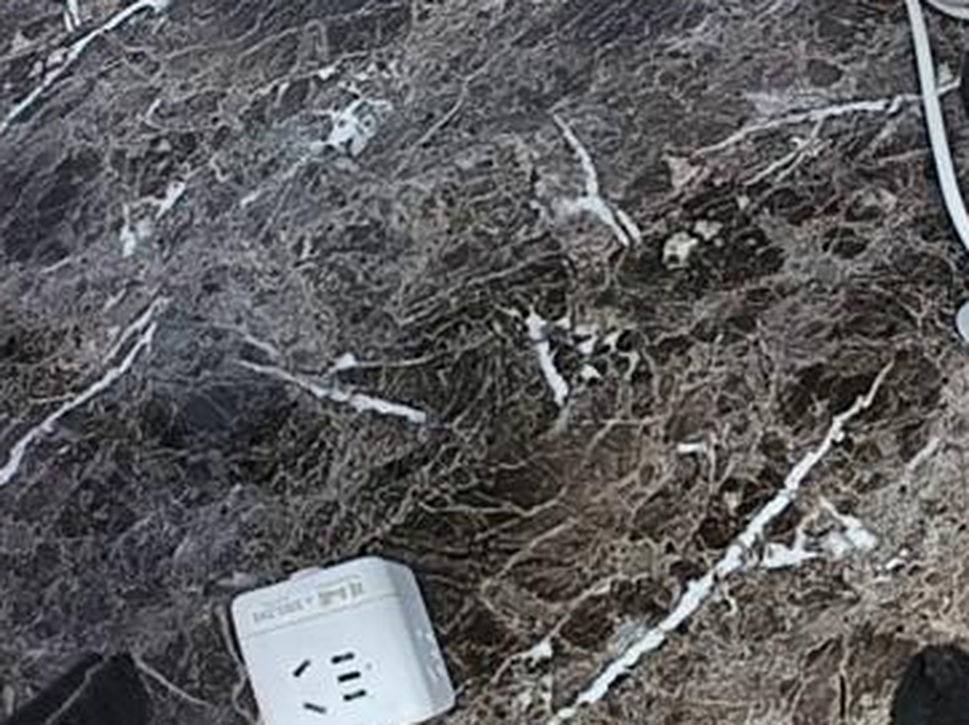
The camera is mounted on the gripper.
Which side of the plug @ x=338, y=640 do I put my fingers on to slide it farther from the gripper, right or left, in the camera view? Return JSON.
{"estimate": "right"}
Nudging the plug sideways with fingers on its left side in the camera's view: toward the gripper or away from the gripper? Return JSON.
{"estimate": "toward the gripper"}
